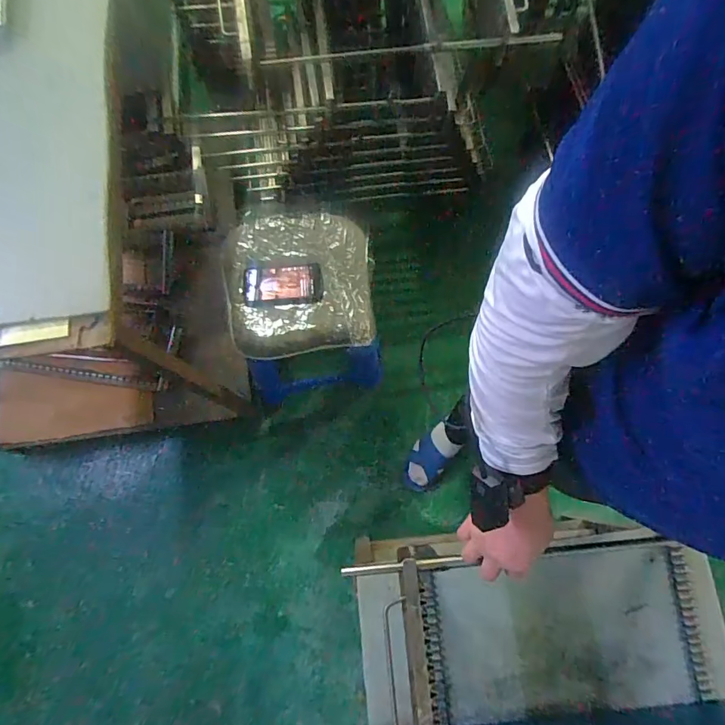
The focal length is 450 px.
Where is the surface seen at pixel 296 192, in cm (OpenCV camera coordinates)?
(-17.9, -46.2, 121.9)

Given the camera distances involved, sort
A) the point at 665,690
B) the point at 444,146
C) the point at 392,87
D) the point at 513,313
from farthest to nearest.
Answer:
the point at 444,146, the point at 392,87, the point at 665,690, the point at 513,313

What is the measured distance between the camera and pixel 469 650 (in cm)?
71.2

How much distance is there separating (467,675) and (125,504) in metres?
0.986

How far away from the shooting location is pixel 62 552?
46.92 inches

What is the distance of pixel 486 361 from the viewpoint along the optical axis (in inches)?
13.71

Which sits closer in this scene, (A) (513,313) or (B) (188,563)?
(A) (513,313)

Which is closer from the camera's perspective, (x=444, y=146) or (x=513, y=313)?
(x=513, y=313)

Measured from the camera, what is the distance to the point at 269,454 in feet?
4.013

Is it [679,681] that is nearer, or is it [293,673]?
[679,681]

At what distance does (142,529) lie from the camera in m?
1.225

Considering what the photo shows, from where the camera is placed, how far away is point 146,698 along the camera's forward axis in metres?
1.080

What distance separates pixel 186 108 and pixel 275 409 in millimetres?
1006

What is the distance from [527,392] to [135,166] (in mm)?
1399

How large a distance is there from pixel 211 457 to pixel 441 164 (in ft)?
3.277

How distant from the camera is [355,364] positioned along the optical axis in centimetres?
122.8

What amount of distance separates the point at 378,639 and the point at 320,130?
1026 millimetres

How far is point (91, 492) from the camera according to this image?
1.238 m

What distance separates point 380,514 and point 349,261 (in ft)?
2.278

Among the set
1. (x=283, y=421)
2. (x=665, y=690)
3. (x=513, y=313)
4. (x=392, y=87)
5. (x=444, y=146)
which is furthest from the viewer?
(x=283, y=421)

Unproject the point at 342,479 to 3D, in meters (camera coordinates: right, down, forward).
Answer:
(-0.055, 0.323, 1.235)

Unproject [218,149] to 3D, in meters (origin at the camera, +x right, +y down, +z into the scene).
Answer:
(-0.344, -0.508, 1.070)

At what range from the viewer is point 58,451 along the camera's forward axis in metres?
1.233
